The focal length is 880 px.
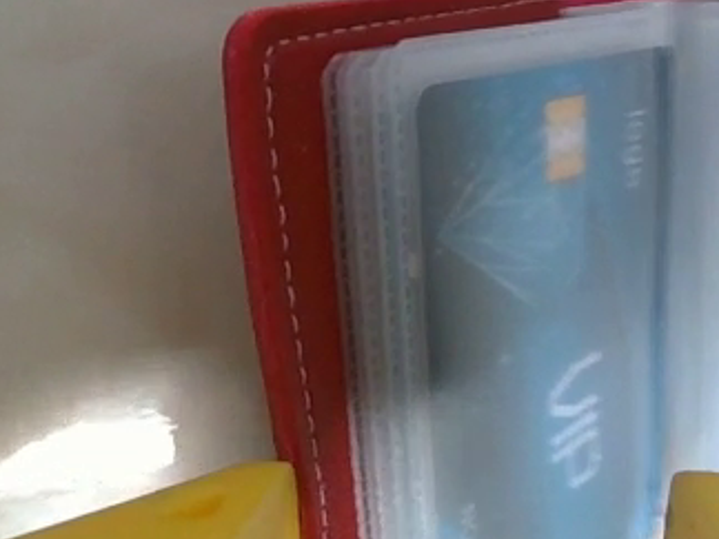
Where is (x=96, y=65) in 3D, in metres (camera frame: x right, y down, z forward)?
(-0.030, -0.024, 0.103)

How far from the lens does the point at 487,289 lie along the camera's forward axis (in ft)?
0.348

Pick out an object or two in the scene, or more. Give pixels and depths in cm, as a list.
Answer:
- red cover (282,318): 9.2 cm
- bluish-grey credit card (538,296): 11.2 cm

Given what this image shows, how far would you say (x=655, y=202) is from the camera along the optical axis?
124mm

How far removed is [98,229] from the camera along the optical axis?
0.109 m

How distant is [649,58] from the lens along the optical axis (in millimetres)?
116

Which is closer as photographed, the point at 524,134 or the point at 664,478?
the point at 524,134

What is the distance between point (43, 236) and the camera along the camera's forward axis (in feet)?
0.348

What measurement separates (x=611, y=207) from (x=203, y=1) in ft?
0.196

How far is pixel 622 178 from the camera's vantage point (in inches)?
4.65

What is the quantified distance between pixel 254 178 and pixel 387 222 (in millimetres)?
16

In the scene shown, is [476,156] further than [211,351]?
No

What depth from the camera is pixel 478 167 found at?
3.94 inches

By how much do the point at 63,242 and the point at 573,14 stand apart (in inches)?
2.73

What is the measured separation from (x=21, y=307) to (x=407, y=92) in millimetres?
52

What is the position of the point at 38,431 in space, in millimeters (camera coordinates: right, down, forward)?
(-38, 19, 113)

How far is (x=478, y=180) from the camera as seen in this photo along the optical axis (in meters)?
0.101

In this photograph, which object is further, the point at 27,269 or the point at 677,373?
the point at 677,373
